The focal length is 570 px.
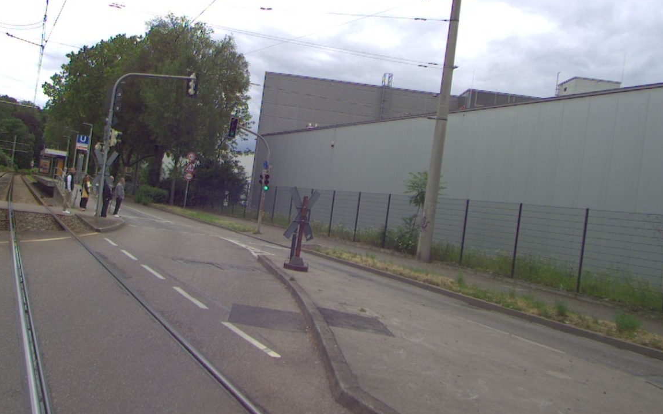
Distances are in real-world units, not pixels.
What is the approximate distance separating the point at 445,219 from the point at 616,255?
8767 millimetres

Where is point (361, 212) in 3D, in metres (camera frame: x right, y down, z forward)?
(1.71, 0.30, 34.87)

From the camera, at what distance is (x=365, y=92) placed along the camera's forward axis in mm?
50142

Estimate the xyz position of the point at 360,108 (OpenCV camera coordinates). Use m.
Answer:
(2.41, -8.30, 50.14)

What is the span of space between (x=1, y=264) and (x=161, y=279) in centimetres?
251

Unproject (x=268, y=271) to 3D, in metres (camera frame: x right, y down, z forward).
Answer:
(-1.55, 1.52, 13.82)

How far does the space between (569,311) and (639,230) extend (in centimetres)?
820

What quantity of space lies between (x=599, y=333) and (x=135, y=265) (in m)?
9.55

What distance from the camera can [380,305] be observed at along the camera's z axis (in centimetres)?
1022

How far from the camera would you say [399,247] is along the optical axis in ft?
86.0

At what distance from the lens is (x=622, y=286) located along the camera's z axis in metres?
20.5

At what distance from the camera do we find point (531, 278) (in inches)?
790

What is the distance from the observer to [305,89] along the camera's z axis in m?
49.9

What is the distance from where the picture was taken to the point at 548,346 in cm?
997

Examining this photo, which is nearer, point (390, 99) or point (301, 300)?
point (301, 300)

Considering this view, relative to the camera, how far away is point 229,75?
5014 cm

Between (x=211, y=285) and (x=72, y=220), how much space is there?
1204 cm

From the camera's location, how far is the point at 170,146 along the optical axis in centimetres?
4350

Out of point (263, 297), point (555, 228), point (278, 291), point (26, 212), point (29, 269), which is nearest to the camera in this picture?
point (29, 269)

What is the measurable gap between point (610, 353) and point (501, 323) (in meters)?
2.05

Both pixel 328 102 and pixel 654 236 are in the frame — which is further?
pixel 328 102

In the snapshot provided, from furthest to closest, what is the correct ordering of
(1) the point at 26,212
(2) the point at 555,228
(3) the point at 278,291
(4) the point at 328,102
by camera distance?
(4) the point at 328,102 > (2) the point at 555,228 > (1) the point at 26,212 > (3) the point at 278,291

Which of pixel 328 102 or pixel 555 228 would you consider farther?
pixel 328 102
